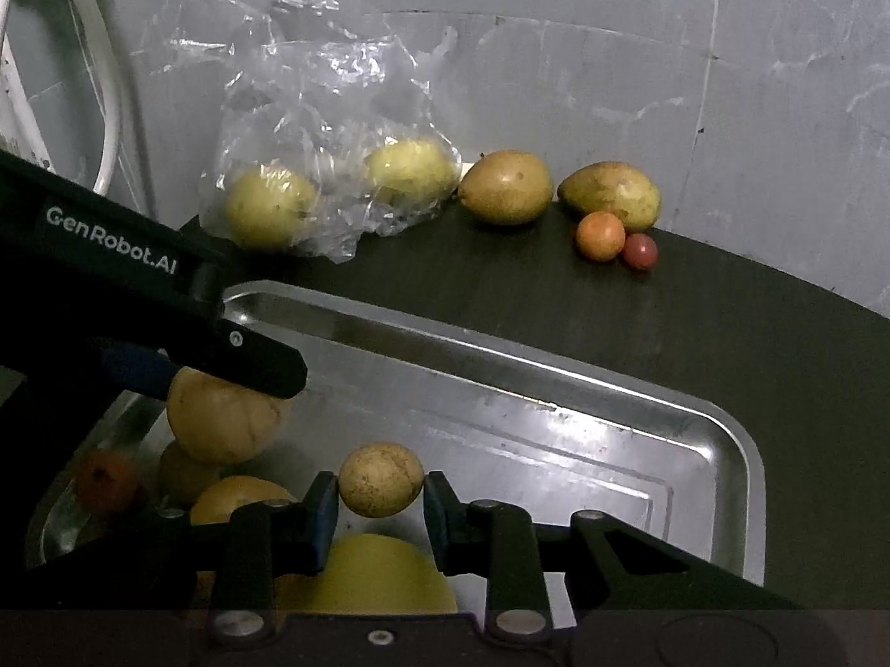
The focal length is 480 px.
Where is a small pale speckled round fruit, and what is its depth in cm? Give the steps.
Position in the image: (380, 480)
Opposite edges: (372, 443), (390, 516)
Size in the image = √((390 - 372)² + (516 - 443)²) = 75 px
True size ≈ 2.1 cm
Depth = focal length × true size / size in the image = 480 × 2.1 / 75 = 13.4 cm
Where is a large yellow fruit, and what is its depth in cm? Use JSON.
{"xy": [375, 575], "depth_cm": 12.0}
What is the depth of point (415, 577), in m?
0.125
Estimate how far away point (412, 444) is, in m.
0.215
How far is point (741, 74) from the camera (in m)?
0.203
